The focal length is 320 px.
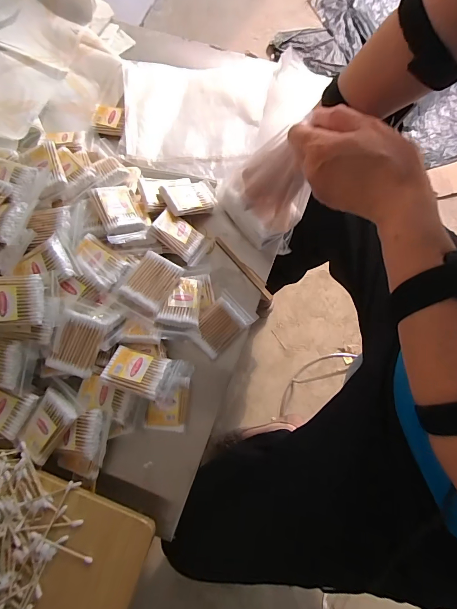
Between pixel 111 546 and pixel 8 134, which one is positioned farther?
pixel 8 134

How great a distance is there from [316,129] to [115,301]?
1.003ft

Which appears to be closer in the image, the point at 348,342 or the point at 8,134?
the point at 8,134

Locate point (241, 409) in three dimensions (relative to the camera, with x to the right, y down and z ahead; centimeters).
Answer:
(3.2, 27.2, 83.8)

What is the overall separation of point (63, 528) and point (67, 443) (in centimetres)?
8.7

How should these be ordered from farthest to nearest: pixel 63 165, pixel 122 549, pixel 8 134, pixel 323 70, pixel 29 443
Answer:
1. pixel 323 70
2. pixel 8 134
3. pixel 63 165
4. pixel 29 443
5. pixel 122 549

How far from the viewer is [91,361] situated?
399 millimetres

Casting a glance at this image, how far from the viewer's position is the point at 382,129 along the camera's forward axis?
236 millimetres

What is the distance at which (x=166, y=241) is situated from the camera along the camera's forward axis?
46.5 centimetres

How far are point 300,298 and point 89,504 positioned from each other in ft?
2.366

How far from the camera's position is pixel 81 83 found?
0.573 metres

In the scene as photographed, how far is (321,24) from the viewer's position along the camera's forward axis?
1176mm

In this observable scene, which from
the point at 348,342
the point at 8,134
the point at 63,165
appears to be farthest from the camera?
the point at 348,342

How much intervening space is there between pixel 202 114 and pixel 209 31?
0.862 m

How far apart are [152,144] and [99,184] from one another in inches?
5.98

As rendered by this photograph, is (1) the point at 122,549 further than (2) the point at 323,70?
No

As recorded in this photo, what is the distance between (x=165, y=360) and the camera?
414 mm

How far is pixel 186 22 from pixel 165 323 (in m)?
1.268

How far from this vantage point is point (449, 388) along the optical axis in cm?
19.1

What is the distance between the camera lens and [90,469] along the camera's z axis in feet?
1.298

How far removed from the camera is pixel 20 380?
386 millimetres

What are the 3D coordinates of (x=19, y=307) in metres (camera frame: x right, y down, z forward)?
(-0.237, 0.003, 0.367)

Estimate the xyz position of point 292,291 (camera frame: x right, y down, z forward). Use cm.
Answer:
(18.6, -3.8, 94.0)
